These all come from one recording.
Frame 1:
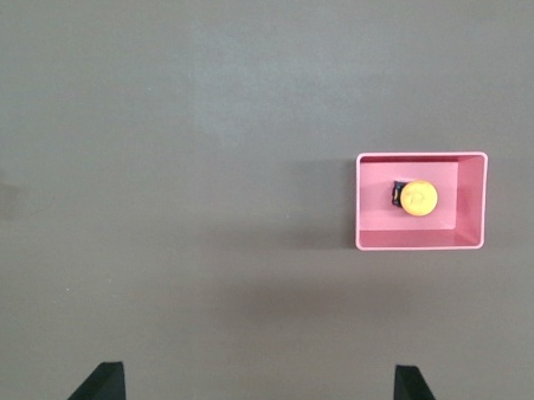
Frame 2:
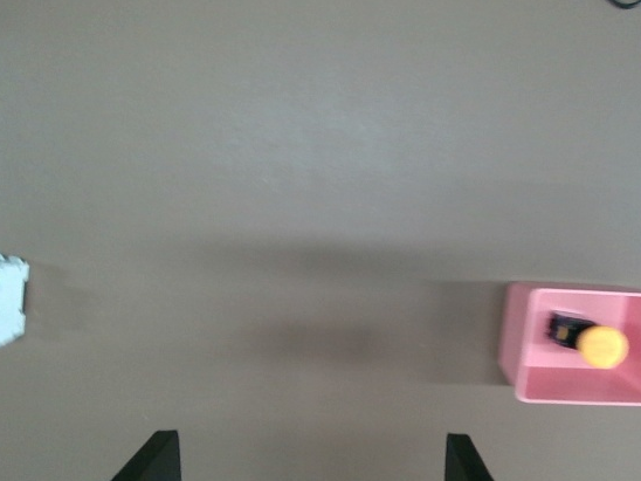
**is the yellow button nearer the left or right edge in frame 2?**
Right.

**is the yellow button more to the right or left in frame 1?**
Right.

